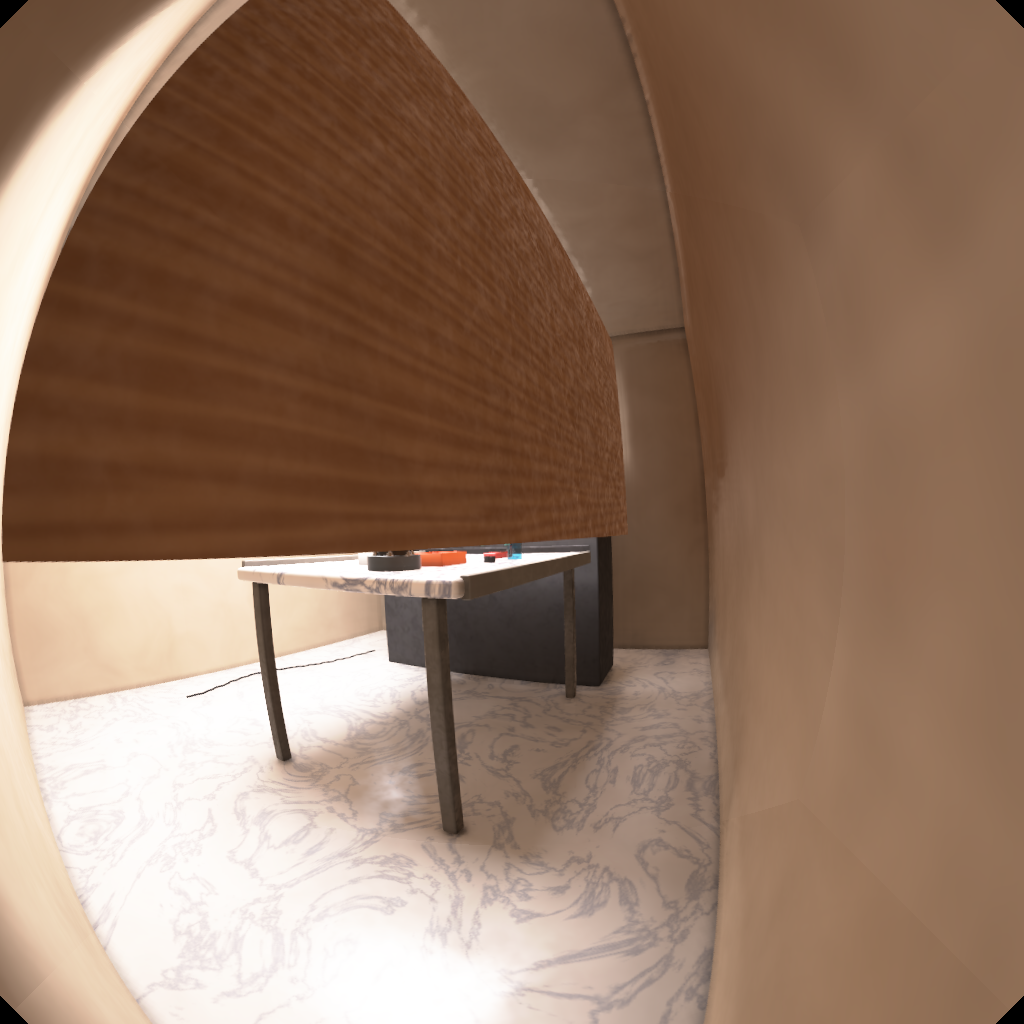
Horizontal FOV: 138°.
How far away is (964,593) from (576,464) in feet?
5.23

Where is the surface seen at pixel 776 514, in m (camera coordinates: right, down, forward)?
(0.396, 0.004, 0.552)

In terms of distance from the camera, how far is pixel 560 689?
221.9cm

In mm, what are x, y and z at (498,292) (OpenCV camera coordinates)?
(-37, -608, 1070)

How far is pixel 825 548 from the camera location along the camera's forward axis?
1.081 ft

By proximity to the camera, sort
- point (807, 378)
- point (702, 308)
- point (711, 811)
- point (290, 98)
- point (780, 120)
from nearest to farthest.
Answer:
point (780, 120) → point (807, 378) → point (290, 98) → point (711, 811) → point (702, 308)

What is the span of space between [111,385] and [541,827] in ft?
4.46

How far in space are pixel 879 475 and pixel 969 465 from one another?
0.357 ft

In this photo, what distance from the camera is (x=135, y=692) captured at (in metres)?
1.60

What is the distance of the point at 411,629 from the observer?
2.73 meters

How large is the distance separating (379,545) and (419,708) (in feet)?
5.52

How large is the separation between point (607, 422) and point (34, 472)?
2491 millimetres

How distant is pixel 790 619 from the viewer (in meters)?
0.46

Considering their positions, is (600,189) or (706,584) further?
(706,584)

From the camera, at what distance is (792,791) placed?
337 mm

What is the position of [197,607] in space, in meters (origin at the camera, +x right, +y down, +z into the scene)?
(-2.028, 0.616, 2.169)

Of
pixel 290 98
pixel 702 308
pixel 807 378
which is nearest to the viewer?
pixel 807 378

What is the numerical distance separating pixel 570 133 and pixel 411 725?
2626 millimetres

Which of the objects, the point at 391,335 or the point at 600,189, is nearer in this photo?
the point at 391,335

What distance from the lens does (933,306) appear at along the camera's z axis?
110 mm

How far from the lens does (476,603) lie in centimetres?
253.3

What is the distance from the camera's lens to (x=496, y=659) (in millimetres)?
2464
